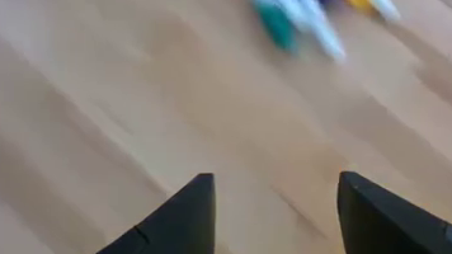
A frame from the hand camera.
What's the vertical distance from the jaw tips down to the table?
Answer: roughly 15.1cm
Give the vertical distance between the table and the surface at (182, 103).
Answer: roughly 0.0cm
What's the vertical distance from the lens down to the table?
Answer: roughly 26.2cm
